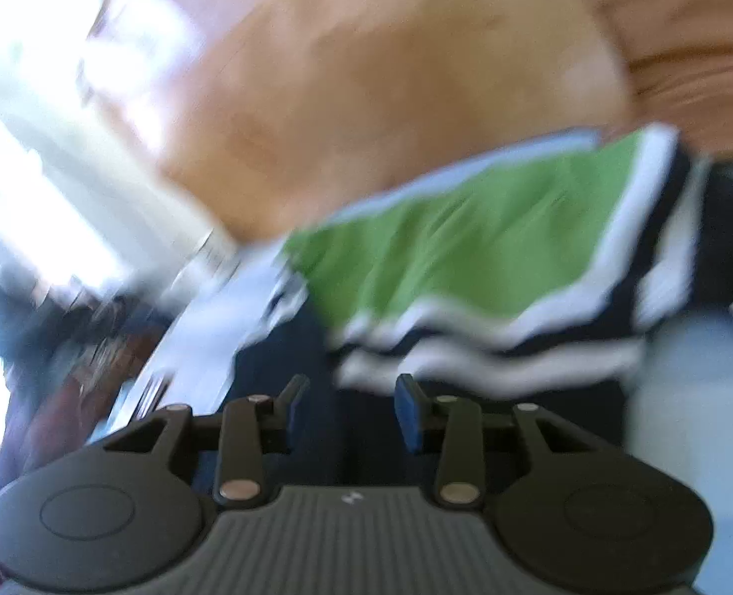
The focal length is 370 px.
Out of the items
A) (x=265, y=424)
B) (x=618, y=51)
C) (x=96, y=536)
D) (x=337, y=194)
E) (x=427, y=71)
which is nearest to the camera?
(x=96, y=536)

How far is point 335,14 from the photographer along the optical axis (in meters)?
0.356

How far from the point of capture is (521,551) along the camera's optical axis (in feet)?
0.135

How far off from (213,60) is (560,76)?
0.487 meters

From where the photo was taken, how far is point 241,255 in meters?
0.670

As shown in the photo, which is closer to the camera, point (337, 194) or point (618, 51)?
point (618, 51)

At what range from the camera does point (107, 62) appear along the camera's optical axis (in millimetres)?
479

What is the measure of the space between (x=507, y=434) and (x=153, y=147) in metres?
0.786

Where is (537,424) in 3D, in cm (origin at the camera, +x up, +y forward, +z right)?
(-3.1, 7.9, 4.2)

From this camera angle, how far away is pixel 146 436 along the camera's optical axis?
7.2cm

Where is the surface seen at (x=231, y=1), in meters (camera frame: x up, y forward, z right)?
(0.413, 0.367, -0.184)

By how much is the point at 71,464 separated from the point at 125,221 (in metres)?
0.818

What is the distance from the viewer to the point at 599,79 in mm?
287

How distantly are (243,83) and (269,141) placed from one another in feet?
0.347

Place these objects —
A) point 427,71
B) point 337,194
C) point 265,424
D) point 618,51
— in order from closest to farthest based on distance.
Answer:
point 265,424, point 618,51, point 427,71, point 337,194

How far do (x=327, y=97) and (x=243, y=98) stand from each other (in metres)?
0.142

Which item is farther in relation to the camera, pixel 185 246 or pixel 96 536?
pixel 185 246

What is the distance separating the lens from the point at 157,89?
0.514 meters

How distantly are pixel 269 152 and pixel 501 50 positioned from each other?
38.0 cm

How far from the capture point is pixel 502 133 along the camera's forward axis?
0.410m

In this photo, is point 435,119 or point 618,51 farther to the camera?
point 435,119

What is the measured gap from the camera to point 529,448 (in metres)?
0.068

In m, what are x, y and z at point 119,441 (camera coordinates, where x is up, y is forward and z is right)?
(-0.033, 0.067, -0.057)
